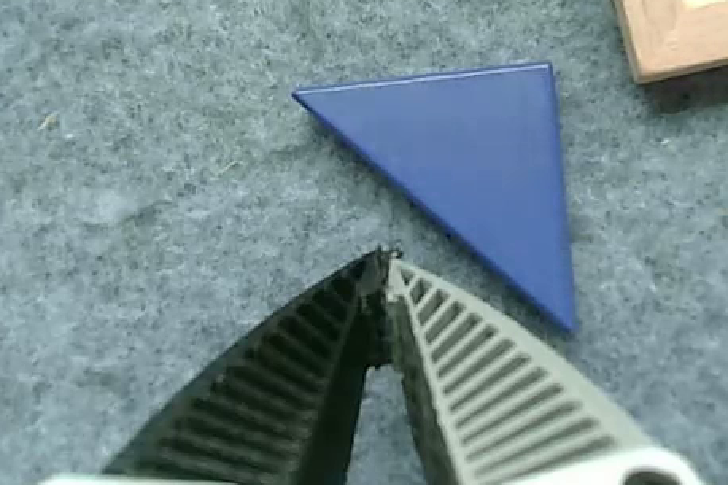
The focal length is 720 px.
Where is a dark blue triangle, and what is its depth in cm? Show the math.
Location: (474, 159)
Opposite edges: (431, 215), (552, 73)
Size in the image = sqrt((552 - 431)**2 + (215 - 73)**2) = 187 px
Actual size ~ 3.2 cm
Depth = focal length * actual size / size in the image = 720 * 3.2 / 187 = 12.3 cm
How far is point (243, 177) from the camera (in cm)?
13.9
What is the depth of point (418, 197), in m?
0.123
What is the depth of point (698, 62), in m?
0.118
